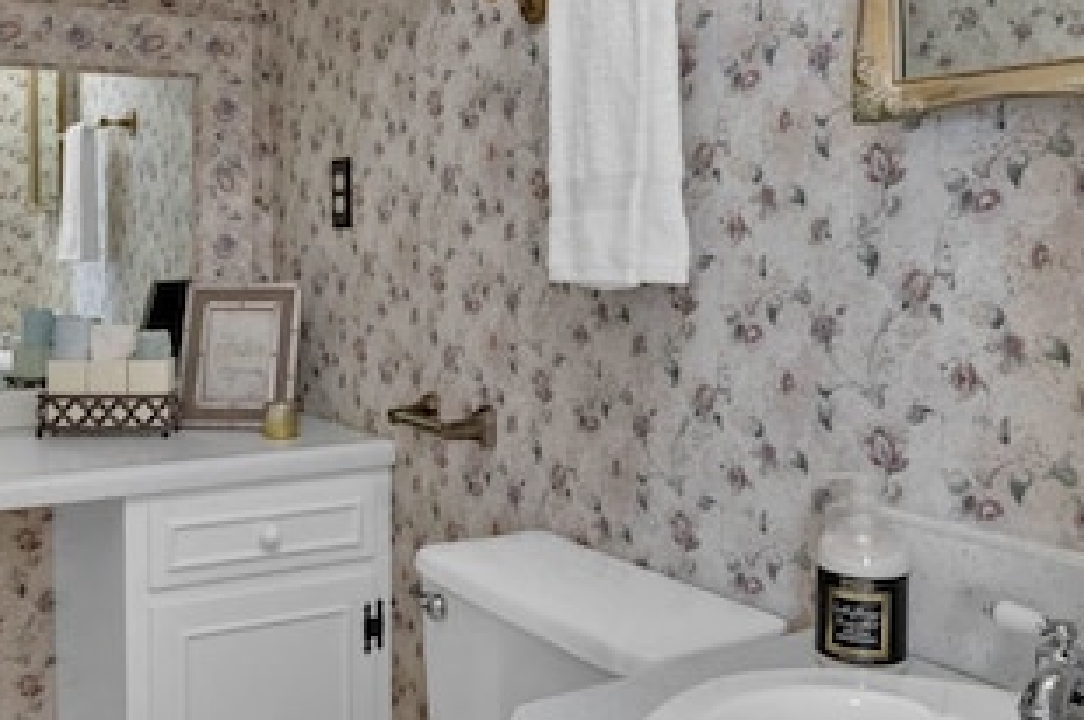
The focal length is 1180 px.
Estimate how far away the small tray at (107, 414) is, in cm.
229.1
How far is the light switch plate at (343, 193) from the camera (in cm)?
235.2
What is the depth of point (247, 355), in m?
2.428
